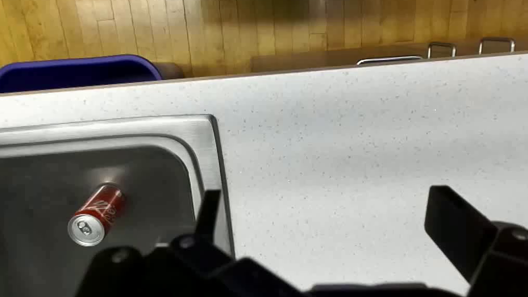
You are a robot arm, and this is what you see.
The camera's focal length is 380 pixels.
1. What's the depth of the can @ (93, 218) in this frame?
55.8 cm
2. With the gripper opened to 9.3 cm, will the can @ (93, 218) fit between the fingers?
yep
